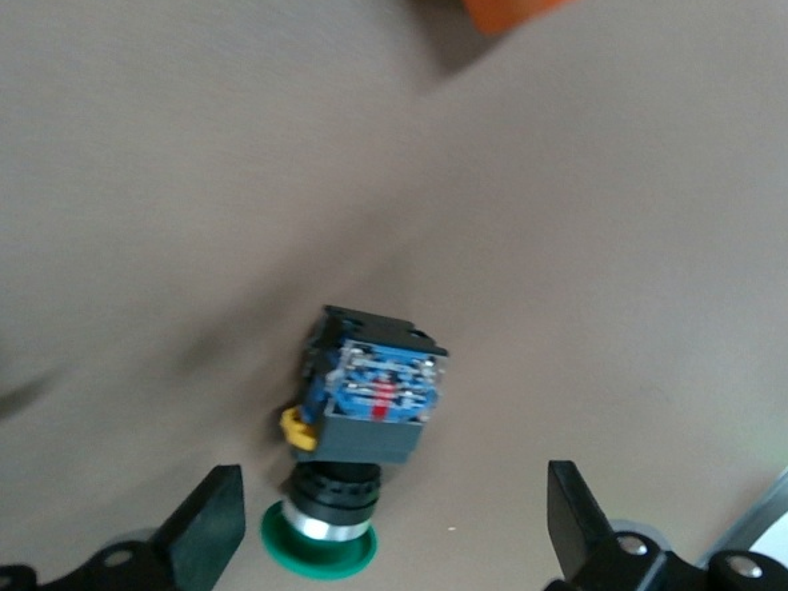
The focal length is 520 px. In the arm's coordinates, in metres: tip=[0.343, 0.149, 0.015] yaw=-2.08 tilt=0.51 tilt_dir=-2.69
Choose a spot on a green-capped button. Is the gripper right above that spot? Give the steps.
Green-capped button: pixel (360, 434)
Spot straight below the gripper: (392, 465)
Offset right in the picture: about -0.011 m
Offset up in the picture: about 0.020 m
Picture right, in the arm's axes = (cos(yaw), sin(yaw)) = (cos(-2.08), sin(-2.08)) = (-0.487, -0.873)
Picture up, in the arm's axes = (-sin(yaw), cos(yaw)) = (0.873, -0.487)
Move = offset right * picture right + offset up * picture up = -0.011 * (-0.487, -0.873) + 0.020 * (0.873, -0.487) = (0.023, 0.000) m
Goal = tip + move = (0.343, 0.149) + (0.023, 0.000) = (0.366, 0.149) m
Distance to move = sqrt(0.023^2 + 0.000^2) = 0.023 m
Lined up (within 0.02 m)? 0.023 >= 0.02, so no
